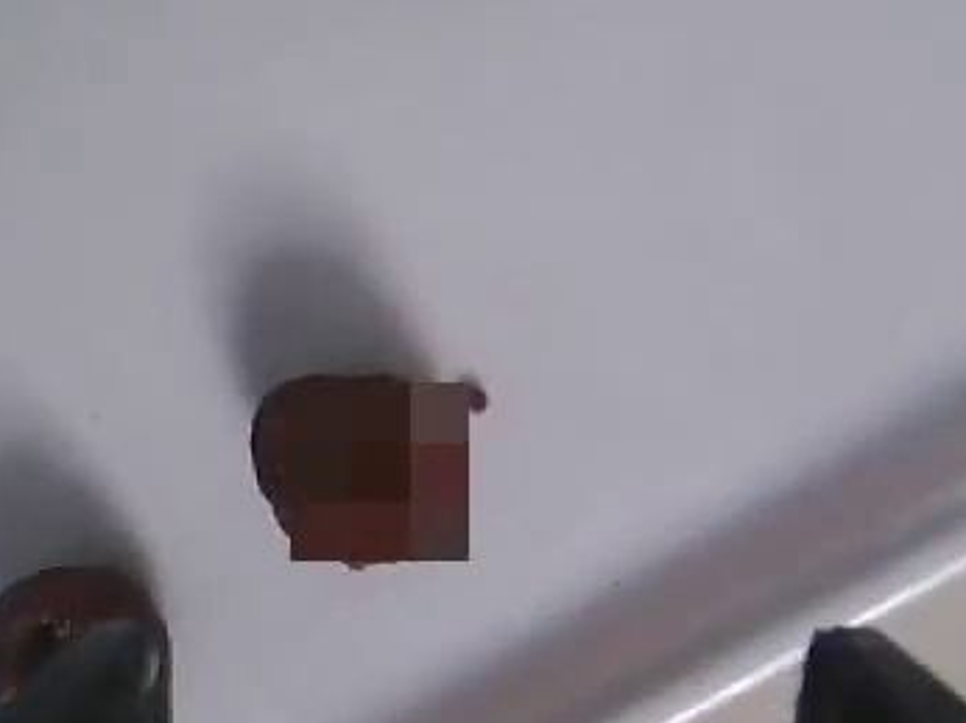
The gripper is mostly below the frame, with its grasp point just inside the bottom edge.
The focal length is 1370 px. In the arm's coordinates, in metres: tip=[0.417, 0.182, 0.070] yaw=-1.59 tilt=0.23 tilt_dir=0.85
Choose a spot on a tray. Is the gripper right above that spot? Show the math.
Tray: pixel (855, 132)
Where the gripper would land: (571, 439)
Offset right in the image ≈ 0.037 m
Offset up in the image ≈ 0.046 m
Image right, in the arm's axes = (cos(yaw), sin(yaw)) = (cos(-1.59), sin(-1.59)) = (-0.019, -1.000)
Image up, in the arm's axes = (-sin(yaw), cos(yaw)) = (1.000, -0.019)
Move = offset right × image right + offset up × image up = 0.037 × (-0.019, -1.000) + 0.046 × (1.000, -0.019) = (0.045, -0.038) m
Goal = tip + move = (0.417, 0.182) + (0.045, -0.038) = (0.462, 0.144) m
Length of the move = √(0.045² + (-0.038)²) = 0.059 m
Lined up (within 0.02 m)? 0.059 ≥ 0.02, so no
